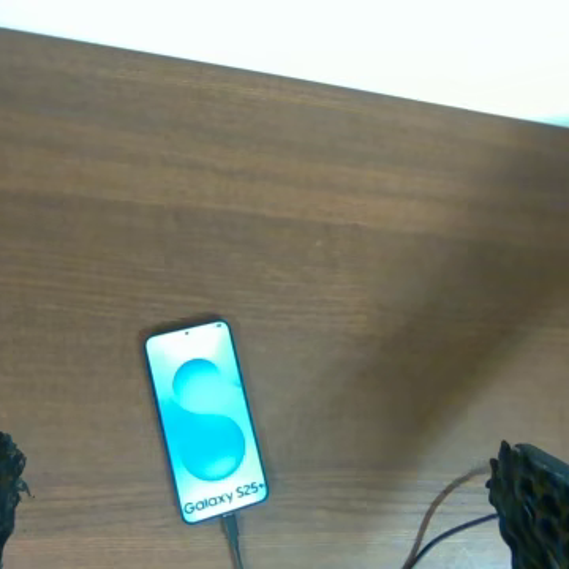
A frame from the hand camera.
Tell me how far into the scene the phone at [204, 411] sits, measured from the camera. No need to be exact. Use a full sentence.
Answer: Along the camera's viewing axis, the phone at [204, 411] is 436 millimeters out.
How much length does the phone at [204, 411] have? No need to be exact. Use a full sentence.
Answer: Lengthwise, the phone at [204, 411] comes in at around 159 millimeters.
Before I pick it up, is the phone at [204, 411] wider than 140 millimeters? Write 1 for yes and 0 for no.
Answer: 0
